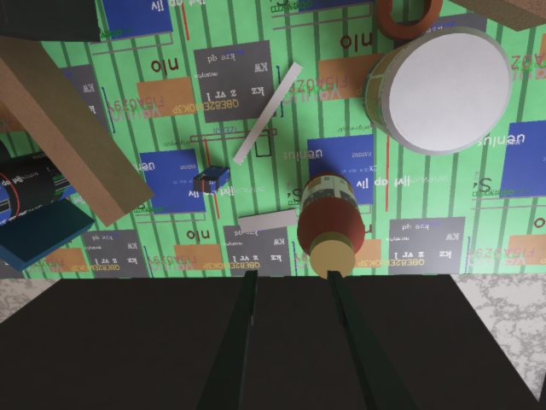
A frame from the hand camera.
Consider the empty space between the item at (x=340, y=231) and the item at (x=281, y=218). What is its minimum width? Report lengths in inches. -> approx. 0.4 inches
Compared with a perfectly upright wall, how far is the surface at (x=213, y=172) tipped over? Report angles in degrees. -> approx. 0°
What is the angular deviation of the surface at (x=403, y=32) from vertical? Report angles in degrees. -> approx. 90°
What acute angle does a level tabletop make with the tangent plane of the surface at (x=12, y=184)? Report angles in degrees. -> approx. 90°
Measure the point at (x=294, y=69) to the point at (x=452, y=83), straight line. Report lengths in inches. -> approx. 5.8 inches
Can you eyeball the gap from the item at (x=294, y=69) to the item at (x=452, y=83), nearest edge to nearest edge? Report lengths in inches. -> approx. 2.3 inches
